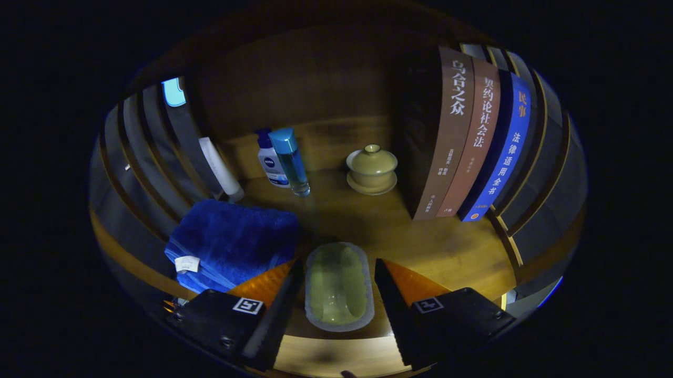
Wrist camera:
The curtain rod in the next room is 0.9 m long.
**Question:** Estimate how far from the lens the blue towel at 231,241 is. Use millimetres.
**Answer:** 171 mm.

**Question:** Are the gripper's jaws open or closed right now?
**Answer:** They're open.

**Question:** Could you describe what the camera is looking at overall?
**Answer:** A gripper with orange-and-black fingers is reaching into a wooden shelf or cabinet, seen through a wide fisheye lens. Some books stand on the right, with a small lidded cup on a saucer and a couple of bottles toward the back. A blue cloth lies on the left, and a pale green dish sits in front, near the gripper.

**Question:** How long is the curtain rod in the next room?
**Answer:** 0.9 m

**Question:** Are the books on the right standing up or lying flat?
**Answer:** Standing upright.

